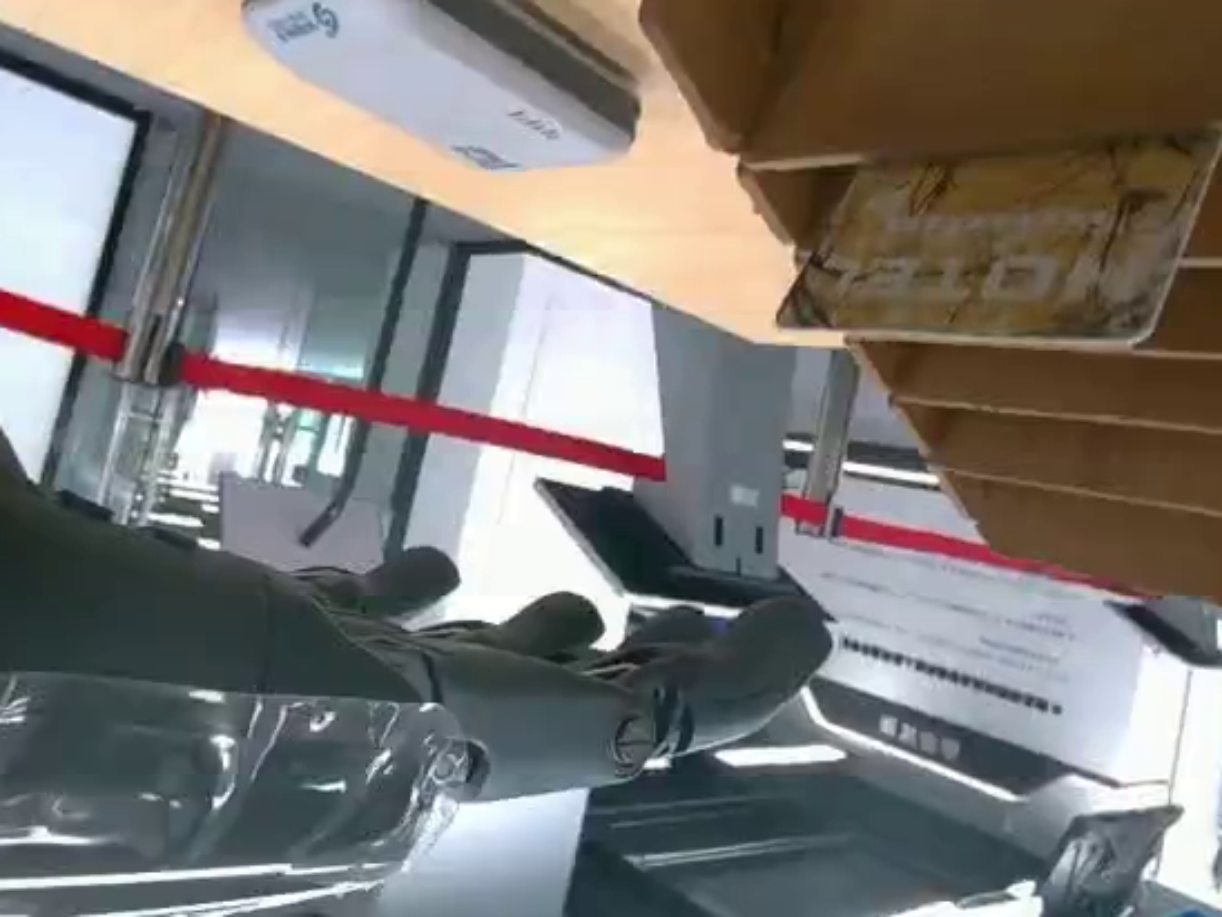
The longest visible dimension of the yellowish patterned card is 4.8 centimetres.
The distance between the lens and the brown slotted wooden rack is 12.2 centimetres.
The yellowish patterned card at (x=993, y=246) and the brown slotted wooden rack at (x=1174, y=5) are 3.8 centimetres apart.
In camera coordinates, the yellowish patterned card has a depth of 12.4 centimetres.
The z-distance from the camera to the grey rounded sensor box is 29.7 centimetres.
